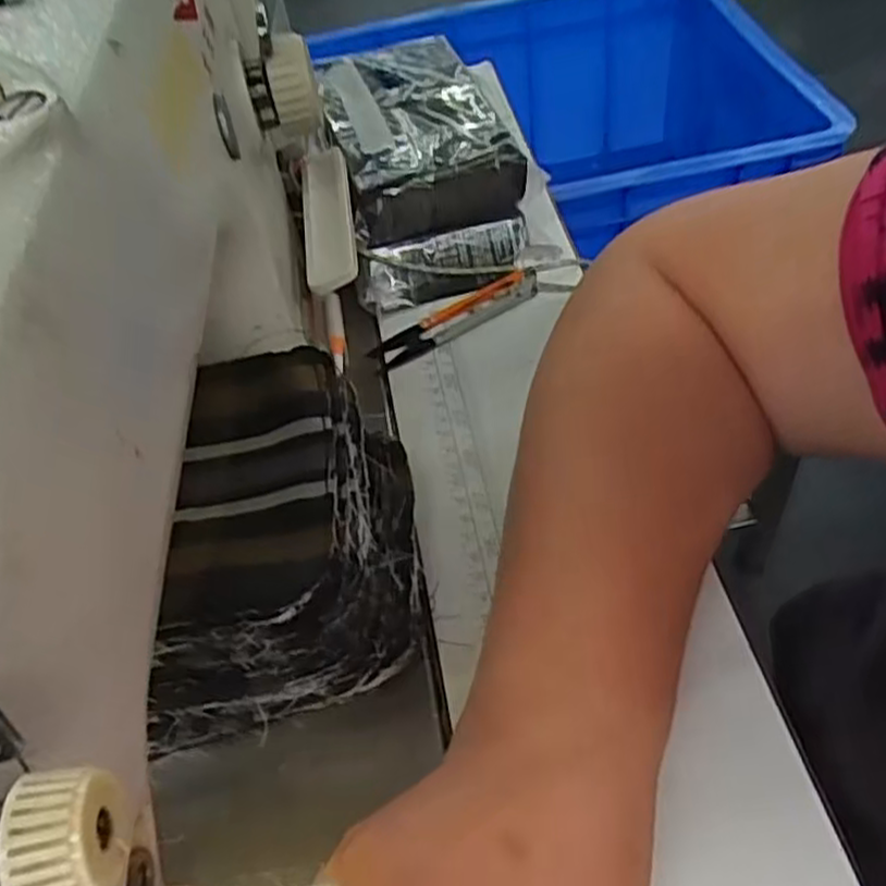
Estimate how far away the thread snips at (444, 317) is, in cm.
43.7
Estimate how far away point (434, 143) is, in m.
0.441
